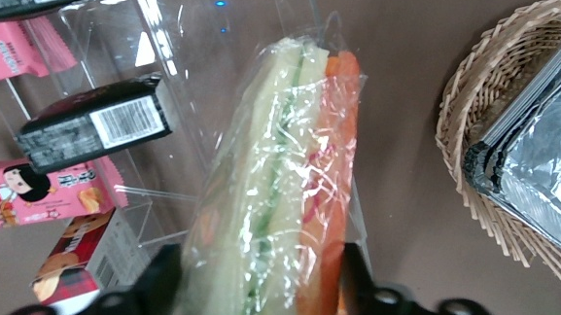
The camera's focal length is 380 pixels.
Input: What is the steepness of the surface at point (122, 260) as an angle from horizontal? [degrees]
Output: 87 deg
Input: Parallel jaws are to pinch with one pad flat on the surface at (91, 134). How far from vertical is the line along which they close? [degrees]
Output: 5 deg
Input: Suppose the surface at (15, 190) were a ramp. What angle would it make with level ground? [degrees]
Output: 1 deg
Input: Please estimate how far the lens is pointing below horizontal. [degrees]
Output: 64 deg
